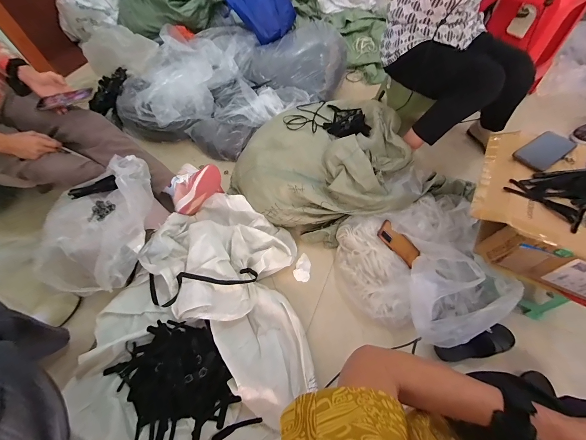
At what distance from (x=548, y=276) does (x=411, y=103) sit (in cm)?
88.4

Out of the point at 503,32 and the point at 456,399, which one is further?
the point at 503,32

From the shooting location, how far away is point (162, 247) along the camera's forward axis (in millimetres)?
847

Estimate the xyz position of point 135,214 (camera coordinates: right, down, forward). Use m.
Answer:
(-0.450, -0.016, 0.735)

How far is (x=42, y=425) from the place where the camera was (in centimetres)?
47.0

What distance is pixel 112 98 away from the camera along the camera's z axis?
1167mm

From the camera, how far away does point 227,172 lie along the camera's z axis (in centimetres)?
109.4

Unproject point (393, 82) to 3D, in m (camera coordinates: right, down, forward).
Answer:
(0.427, -0.582, 1.092)

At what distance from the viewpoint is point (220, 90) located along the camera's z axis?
1.233m

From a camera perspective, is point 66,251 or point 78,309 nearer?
point 66,251

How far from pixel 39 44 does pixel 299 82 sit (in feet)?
5.061

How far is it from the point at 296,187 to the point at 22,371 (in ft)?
2.292

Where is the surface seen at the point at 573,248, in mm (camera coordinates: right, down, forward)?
(565, 57, 518)

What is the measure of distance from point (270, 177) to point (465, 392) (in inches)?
28.00

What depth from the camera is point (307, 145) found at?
901 mm

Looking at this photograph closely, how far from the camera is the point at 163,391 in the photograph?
66.5 cm

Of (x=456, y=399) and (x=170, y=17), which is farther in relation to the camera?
(x=170, y=17)

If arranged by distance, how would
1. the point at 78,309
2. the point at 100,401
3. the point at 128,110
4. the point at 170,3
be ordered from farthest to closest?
the point at 170,3 → the point at 128,110 → the point at 78,309 → the point at 100,401

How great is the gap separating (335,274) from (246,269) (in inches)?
11.52

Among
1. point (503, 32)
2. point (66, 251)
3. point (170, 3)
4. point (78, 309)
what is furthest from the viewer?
point (170, 3)

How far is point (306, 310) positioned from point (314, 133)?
0.614 metres

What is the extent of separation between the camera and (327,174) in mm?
877

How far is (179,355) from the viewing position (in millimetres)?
681
